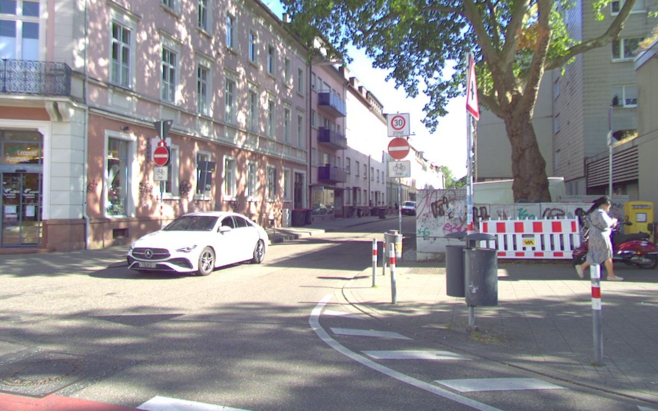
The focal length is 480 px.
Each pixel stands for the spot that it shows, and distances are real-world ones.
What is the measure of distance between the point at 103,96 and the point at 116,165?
2802 mm

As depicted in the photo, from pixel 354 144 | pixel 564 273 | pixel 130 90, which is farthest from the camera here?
pixel 354 144

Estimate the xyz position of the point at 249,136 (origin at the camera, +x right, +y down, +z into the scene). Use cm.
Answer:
(-423, -354, 2505)

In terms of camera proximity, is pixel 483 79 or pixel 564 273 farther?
pixel 483 79

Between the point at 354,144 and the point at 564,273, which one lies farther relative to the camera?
the point at 354,144

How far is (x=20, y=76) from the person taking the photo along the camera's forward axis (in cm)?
1334

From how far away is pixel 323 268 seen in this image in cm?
1258

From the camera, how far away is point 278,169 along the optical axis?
2900 centimetres

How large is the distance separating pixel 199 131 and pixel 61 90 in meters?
7.25

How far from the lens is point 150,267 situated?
1019cm

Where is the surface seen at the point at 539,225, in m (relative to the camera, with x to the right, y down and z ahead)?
(4.93, 0.45, 11.79)

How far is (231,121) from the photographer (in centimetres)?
2367

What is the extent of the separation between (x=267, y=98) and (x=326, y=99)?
9.68 meters

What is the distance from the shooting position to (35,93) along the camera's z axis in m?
13.4

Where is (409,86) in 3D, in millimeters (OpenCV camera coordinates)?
(4584, -6644, 27923)

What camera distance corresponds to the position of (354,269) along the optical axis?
1238cm

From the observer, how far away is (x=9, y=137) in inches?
633

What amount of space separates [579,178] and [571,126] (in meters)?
3.87

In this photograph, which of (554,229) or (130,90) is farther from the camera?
(130,90)

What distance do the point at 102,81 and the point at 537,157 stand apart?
16.3 m

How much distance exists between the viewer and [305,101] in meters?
33.9

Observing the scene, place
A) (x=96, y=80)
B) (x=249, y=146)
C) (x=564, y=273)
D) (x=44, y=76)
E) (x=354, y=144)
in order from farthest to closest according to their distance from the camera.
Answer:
(x=354, y=144) > (x=249, y=146) > (x=96, y=80) > (x=44, y=76) > (x=564, y=273)

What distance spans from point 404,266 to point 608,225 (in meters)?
4.47
